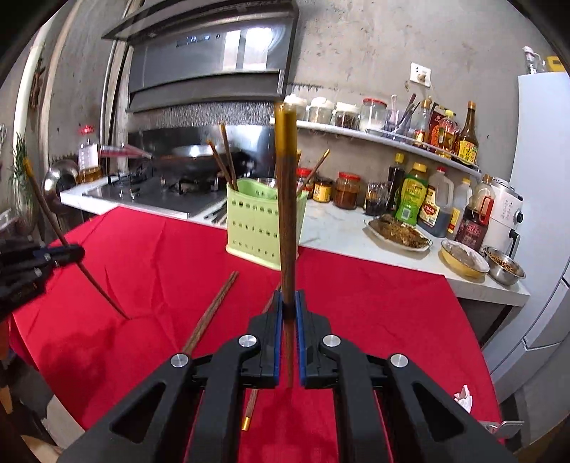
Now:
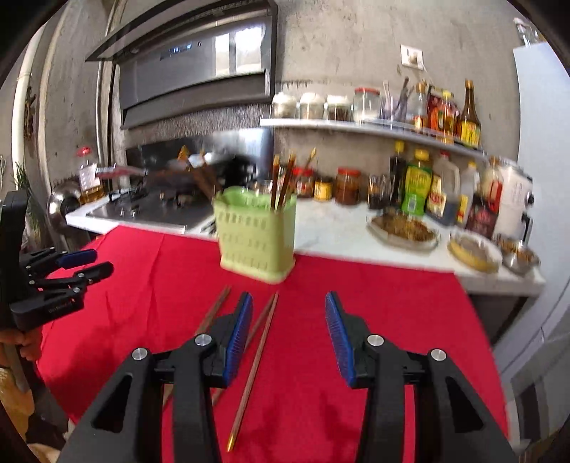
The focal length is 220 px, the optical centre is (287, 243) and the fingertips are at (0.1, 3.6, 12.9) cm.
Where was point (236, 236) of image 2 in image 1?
[246, 224]
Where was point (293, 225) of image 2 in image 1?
[302, 217]
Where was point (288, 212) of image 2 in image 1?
[300, 204]
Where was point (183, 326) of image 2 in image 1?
[190, 308]
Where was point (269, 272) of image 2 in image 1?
[276, 261]
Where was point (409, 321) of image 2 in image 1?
[405, 317]
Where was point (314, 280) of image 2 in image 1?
[317, 272]
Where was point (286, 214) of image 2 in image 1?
[298, 205]
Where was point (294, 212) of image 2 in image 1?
[304, 204]
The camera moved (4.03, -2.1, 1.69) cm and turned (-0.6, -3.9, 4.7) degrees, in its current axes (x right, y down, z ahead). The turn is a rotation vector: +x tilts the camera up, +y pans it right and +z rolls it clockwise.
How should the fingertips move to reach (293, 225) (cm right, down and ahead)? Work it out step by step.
Match in image 1: (302, 217)
Lens distortion: small
Corrected for the turn = (302, 217) rotated by (0.6, 3.9, -4.7) degrees = (315, 213)
Parallax in x = 315 - 293 = 22 px
Pixels from centre = 315 - 287 = 28 px
Depth = (focal length · move right - pixels from centre · move ahead) / parallax = (220 · 4.03 - 28 · 1.69) / 22 = (886.6 - 47.32) / 22 = 839.28 / 22 = 38.1 cm
Right of the camera = (x - centre x) · depth / focal length = (293 - 287) · 38.1 / 220 = 1.0 cm
Down from the camera = (y - centre y) · depth / focal length = (225 - 243) · 38.1 / 220 = -3.1 cm
Offset = (right, down, depth) - fingertips = (1.0, -3.1, 38.1) - (0.1, 3.6, 12.9) = (0.9, -6.7, 25.2) cm
Between the fingers? no
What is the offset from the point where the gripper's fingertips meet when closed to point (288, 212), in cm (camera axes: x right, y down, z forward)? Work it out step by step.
Match in image 1: (300, 204)
Lens distortion: small
Corrected for the turn = (300, 204) rotated by (0.6, 3.9, -4.7) degrees = (312, 200)
Parallax in x = 312 - 288 = 24 px
Pixels from centre = 312 - 287 = 25 px
Depth = (focal length · move right - pixels from centre · move ahead) / parallax = (220 · 4.03 - 25 · 1.69) / 24 = (886.6 - 42.25) / 24 = 844.35 / 24 = 35.2 cm
Right of the camera ≈ 0.0 cm
Down from the camera ≈ -5.0 cm
Offset = (right, down, depth) - fingertips = (0.0, -5.0, 35.2) - (0.1, 3.6, 12.9) = (-0.1, -8.6, 22.3) cm
Between the fingers? no
